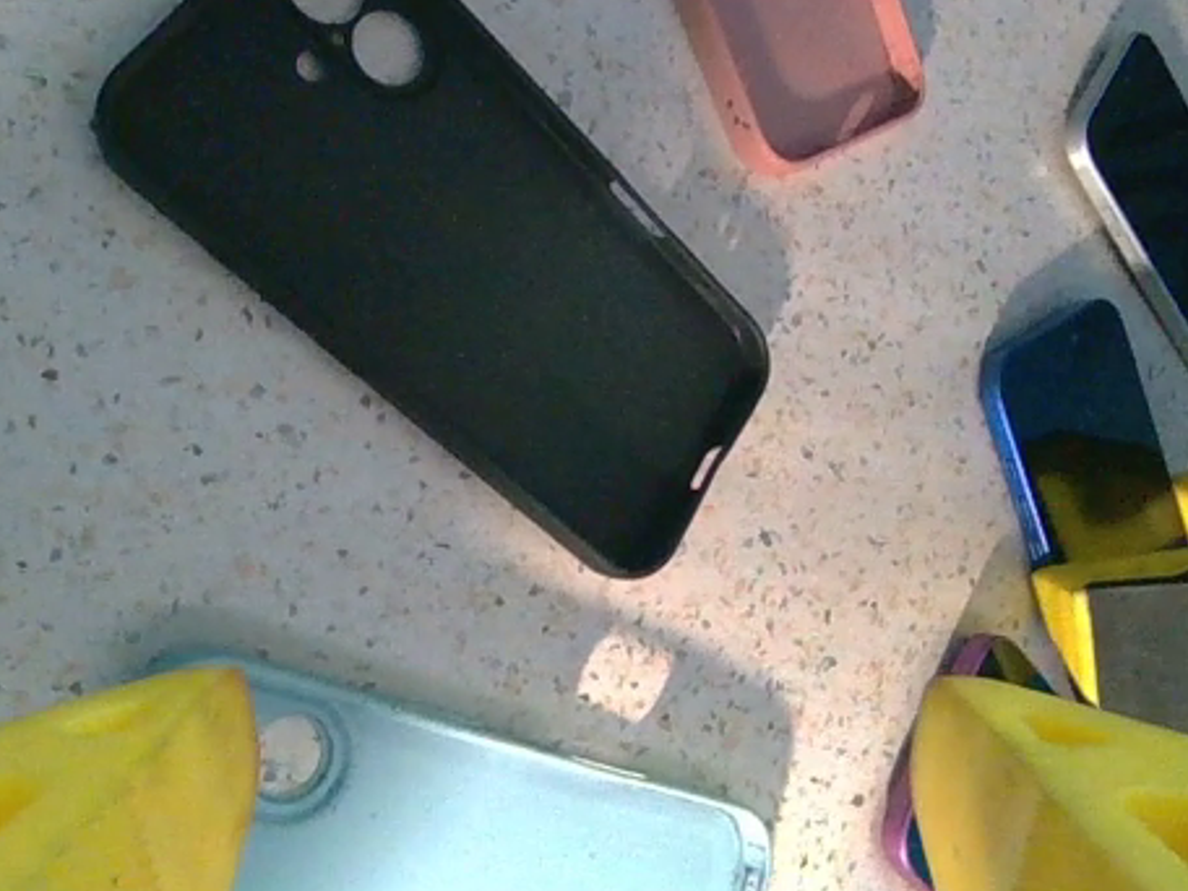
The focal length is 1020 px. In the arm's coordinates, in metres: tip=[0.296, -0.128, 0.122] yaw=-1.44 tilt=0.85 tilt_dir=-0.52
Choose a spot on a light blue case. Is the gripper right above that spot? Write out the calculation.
Light blue case: at (491, 866)
Going straight down, the gripper lands at: (241, 626)
Offset right in the image ≈ 0.051 m
Offset up in the image ≈ -0.049 m
Image right, in the arm's axes = (cos(yaw), sin(yaw)) = (cos(-1.44), sin(-1.44)) = (0.130, -0.991)
Image up, in the arm's axes = (-sin(yaw), cos(yaw)) = (0.991, 0.130)
Move = offset right × image right + offset up × image up = 0.051 × (0.130, -0.991) + (-0.049) × (0.991, 0.130) = (-0.042, -0.057) m
Goal = tip + move = (0.296, -0.128) + (-0.042, -0.057) = (0.254, -0.185) m
Distance to move = √((-0.042)² + (-0.057)²) = 0.071 m
Lined up (within 0.02 m)? 0.071 ≥ 0.02, so no
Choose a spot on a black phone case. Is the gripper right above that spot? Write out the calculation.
Black phone case: at (425, 227)
Going straight down, the gripper lands at: (241, 626)
Offset right in the image ≈ 0.033 m
Offset up in the image ≈ 0.079 m
Image right, in the arm's axes = (cos(yaw), sin(yaw)) = (cos(-1.44), sin(-1.44)) = (0.130, -0.991)
Image up, in the arm's axes = (-sin(yaw), cos(yaw)) = (0.991, 0.130)
Move = offset right × image right + offset up × image up = 0.033 × (0.130, -0.991) + 0.079 × (0.991, 0.130) = (0.083, -0.022) m
Goal = tip + move = (0.296, -0.128) + (0.083, -0.022) = (0.379, -0.150) m
Distance to move = √(0.083² + (-0.022)²) = 0.086 m
Lined up (within 0.02 m)? 0.086 ≥ 0.02, so no
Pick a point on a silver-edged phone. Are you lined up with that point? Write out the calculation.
Silver-edged phone: at (1181, 214)
Going straight down, the gripper lands at: (241, 626)
Offset right in the image ≈ 0.326 m
Offset up in the image ≈ 0.130 m
Image right, in the arm's axes = (cos(yaw), sin(yaw)) = (cos(-1.44), sin(-1.44)) = (0.130, -0.991)
Image up, in the arm's axes = (-sin(yaw), cos(yaw)) = (0.991, 0.130)
Move = offset right × image right + offset up × image up = 0.326 × (0.130, -0.991) + 0.130 × (0.991, 0.130) = (0.171, -0.306) m
Goal = tip + move = (0.296, -0.128) + (0.171, -0.306) = (0.467, -0.434) m
Distance to move = √(0.171² + (-0.306)²) = 0.351 m
Lined up (within 0.02 m)? 0.351 ≥ 0.02, so no
